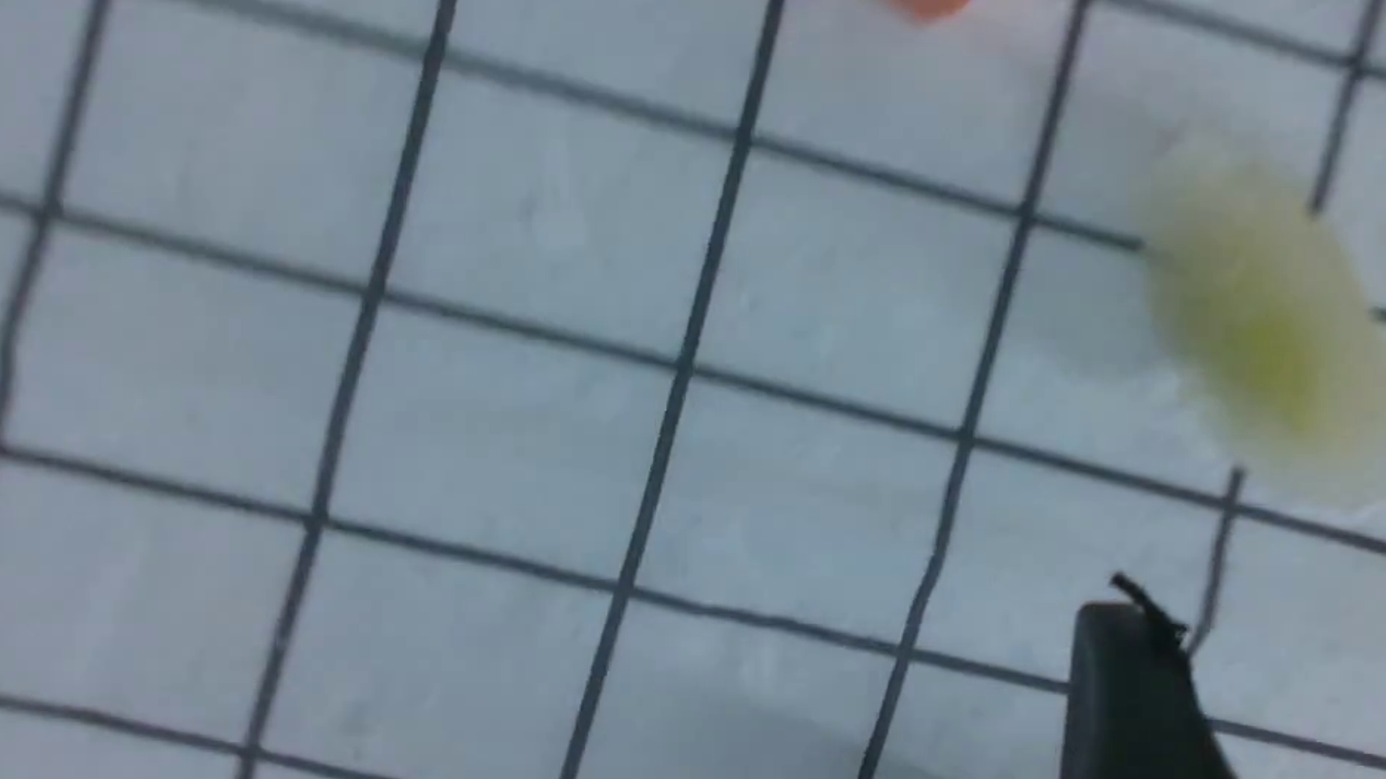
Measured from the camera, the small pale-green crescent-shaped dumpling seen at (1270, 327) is 23 cm away.
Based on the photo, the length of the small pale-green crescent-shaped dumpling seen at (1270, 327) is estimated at 7 cm.
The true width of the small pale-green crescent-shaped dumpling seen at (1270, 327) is 3 cm.
